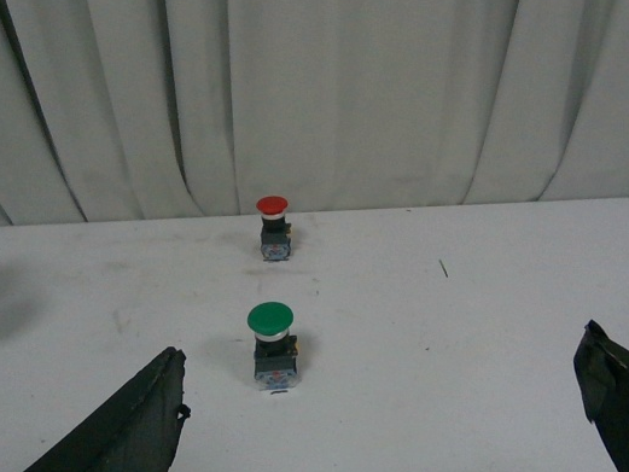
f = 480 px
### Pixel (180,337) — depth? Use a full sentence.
From the viewpoint of this photo, pixel (180,337) is 491 mm away.

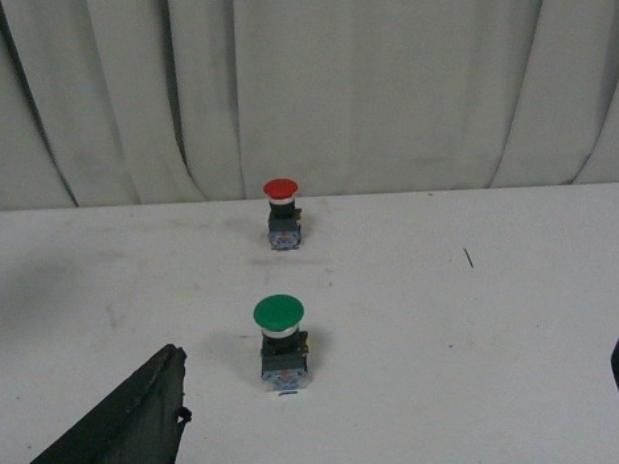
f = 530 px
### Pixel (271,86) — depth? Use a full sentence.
From the viewpoint of this photo, pixel (271,86) is 610 mm away.

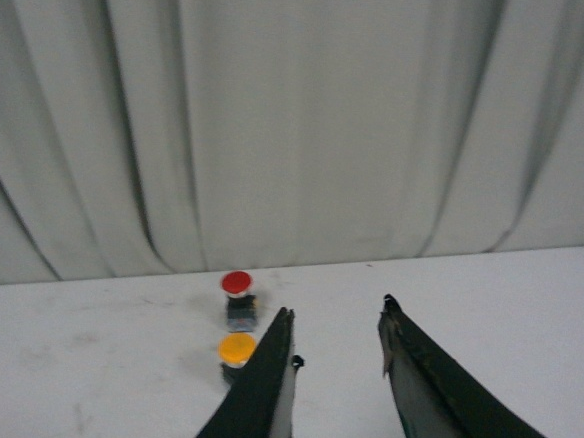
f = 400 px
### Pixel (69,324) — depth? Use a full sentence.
From the viewpoint of this photo, pixel (69,324) is 525 mm away.

